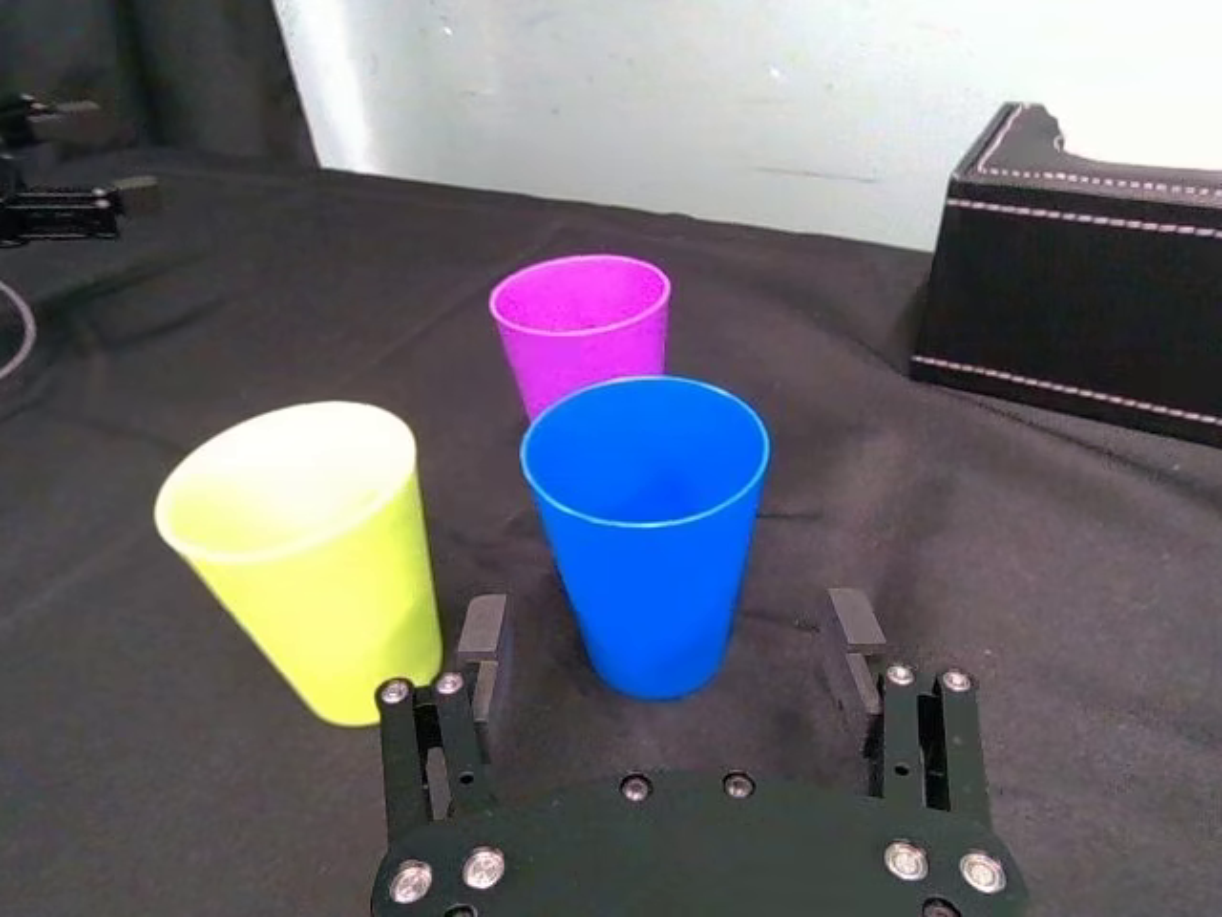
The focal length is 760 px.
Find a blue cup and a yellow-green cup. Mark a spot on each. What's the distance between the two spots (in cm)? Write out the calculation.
Blue cup: pixel (642, 469), depth ~ 23.1 cm
Yellow-green cup: pixel (294, 514), depth ~ 22.4 cm
Difference across the image ~ 10.5 cm
Depth difference = 23.1 - 22.4 = 0.7 cm
Distance = sqrt(difference across the image**2 + depth difference**2) = sqrt(10.5**2 + 0.7**2) = 10.5 cm
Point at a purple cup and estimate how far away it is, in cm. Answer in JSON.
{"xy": [558, 339], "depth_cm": 23.7}
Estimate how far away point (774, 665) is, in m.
0.233
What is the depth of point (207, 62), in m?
0.823
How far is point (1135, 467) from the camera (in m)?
0.293
